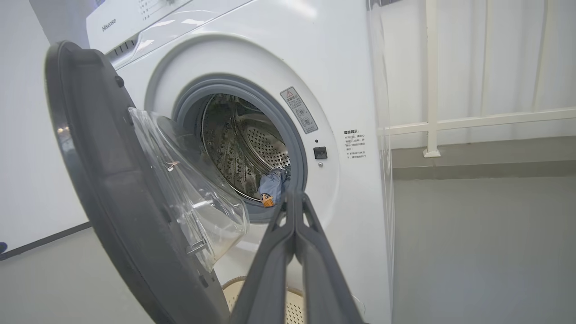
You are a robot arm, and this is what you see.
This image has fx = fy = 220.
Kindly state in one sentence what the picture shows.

The picture shows a dark gripper positioned in front of an open front-loading washing machine with a small blue and orange item at its opening.

Note to self: check how much farther the white railing at 477,121 is from the camera than the spot at pixel 342,101.

59.8 cm

How much further from the lens than the spot at pixel 325,216 is the spot at pixel 449,175?

55.2 cm

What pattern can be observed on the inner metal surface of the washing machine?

The inner metal surface is covered with a pattern of small holes or dimples.

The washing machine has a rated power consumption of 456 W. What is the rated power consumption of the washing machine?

The washing machine has a rated power consumption of 456 W.

If I'm looking through this camera, how far away is the spot at pixel 461,21?

82.7 cm

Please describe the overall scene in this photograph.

A white front-loading washing machine stands with its round door open, and a blue and orange item rests at the mouth of its drum. A dark gripper extends from the bottom of the view towards the opening. A white railing above a grey ledge is visible on the right.

